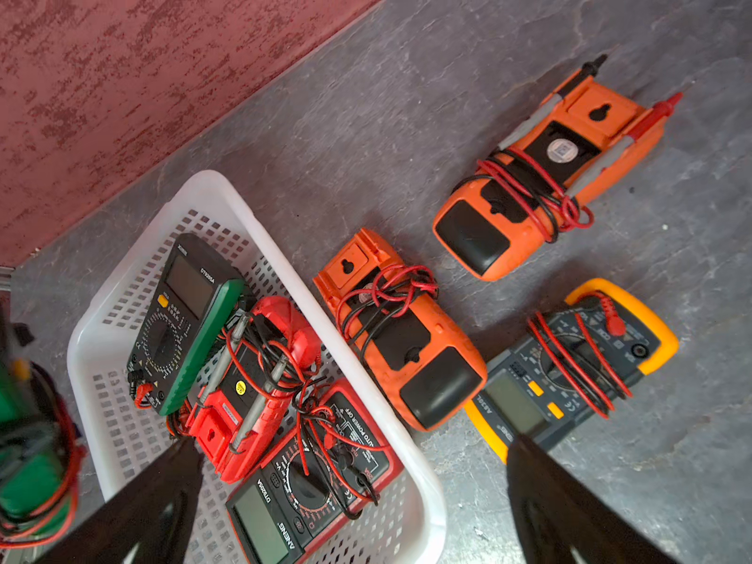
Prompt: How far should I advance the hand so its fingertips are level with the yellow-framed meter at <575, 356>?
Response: 111 millimeters.

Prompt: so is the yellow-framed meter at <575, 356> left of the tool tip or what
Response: No.

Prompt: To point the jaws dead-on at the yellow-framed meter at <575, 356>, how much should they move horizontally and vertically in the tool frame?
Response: 156 millimeters to the right / 57 millimeters down.

